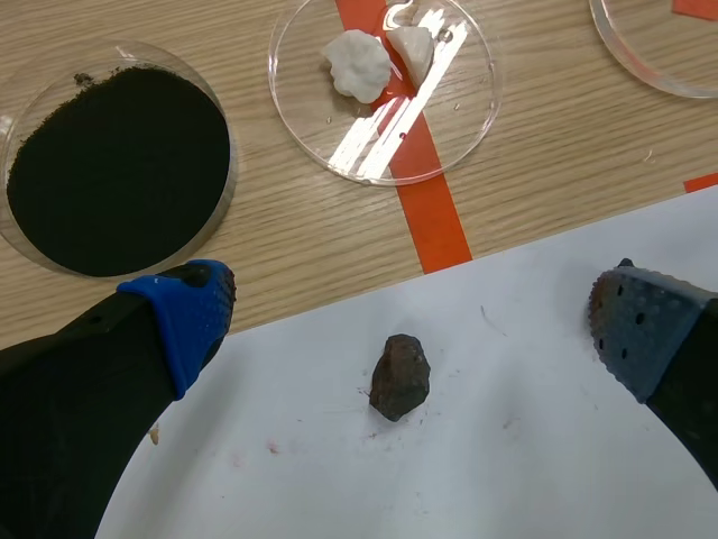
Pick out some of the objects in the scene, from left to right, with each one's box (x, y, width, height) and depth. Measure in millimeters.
- clear petri dish: [0, 39, 237, 238]; 168 mm
- black powder: [8, 67, 222, 209]; 163 mm
- white paper sheet: [99, 189, 619, 350]; 165 mm
- clear petri dish: [268, 0, 233, 185]; 176 mm
- white chalky lump: [322, 29, 70, 75]; 164 mm
- orange tape strip: [335, 0, 137, 273]; 173 mm
- dark brown rock: [370, 335, 61, 87]; 142 mm
- white chalky lump: [387, 27, 47, 62]; 168 mm
- clear petri dish: [589, 0, 129, 98]; 188 mm

